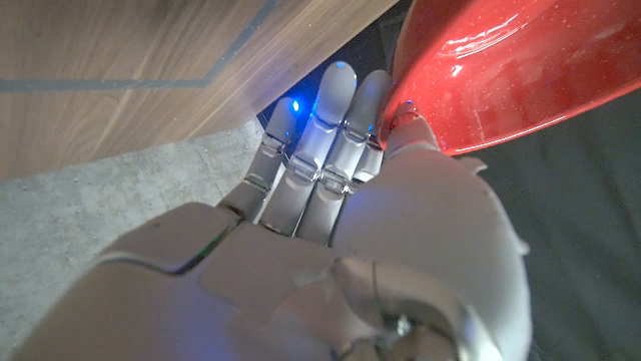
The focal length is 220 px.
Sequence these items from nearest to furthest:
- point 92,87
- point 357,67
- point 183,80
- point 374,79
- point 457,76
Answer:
1. point 374,79
2. point 457,76
3. point 92,87
4. point 183,80
5. point 357,67

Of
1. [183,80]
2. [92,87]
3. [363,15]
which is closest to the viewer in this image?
[92,87]

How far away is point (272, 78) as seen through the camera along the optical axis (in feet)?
1.41

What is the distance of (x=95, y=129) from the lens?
29.0 centimetres

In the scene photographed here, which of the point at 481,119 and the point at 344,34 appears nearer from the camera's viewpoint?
the point at 481,119

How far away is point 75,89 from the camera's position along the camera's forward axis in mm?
211

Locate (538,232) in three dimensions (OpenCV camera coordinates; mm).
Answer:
(413, 78, 429)

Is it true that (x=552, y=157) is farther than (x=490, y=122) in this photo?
Yes

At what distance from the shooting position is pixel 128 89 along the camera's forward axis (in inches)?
9.83

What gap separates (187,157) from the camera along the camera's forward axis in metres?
0.50

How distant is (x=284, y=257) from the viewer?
0.221 ft

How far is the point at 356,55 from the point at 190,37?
34.1cm

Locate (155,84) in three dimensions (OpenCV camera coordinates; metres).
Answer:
(-0.201, -0.114, 0.265)

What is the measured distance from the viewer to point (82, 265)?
33.2 centimetres

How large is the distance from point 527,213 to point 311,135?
1.683 ft

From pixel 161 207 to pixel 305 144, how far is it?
17.81 inches

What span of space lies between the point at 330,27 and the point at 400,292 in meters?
0.40

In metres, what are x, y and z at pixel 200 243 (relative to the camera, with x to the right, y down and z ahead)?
(-0.037, 0.015, 0.066)

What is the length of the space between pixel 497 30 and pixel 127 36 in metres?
0.27

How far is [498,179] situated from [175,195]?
64.7 cm

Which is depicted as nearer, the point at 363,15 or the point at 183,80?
the point at 183,80

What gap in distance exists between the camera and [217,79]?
329 mm

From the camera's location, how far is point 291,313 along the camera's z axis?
0.06 m
